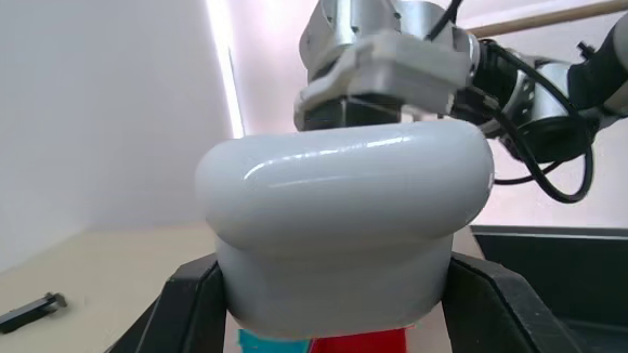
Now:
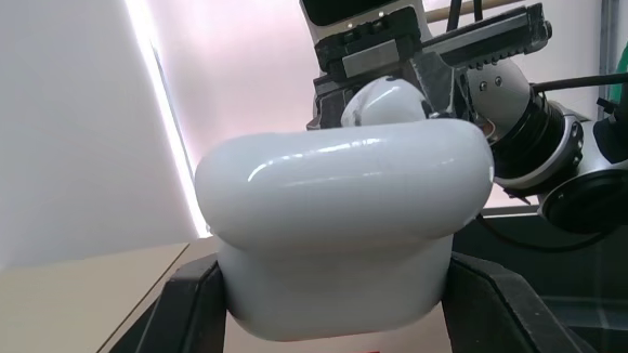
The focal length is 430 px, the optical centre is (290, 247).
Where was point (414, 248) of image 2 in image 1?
on the gripper
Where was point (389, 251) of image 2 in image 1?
on the gripper
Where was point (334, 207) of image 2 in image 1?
moved
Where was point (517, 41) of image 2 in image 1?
moved
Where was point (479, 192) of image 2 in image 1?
on the gripper
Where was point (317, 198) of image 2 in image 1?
moved
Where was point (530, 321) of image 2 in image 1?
on the gripper
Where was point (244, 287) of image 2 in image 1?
on the gripper
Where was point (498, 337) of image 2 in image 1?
on the gripper
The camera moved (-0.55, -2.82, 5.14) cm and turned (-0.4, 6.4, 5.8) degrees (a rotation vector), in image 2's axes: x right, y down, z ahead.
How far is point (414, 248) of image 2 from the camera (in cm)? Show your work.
Match in image 1: it moves with the camera, so can't triangulate
Estimated depth ≈ 8.5 cm
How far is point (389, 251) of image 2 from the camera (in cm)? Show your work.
Match in image 1: it moves with the camera, so can't triangulate
Estimated depth ≈ 8.6 cm
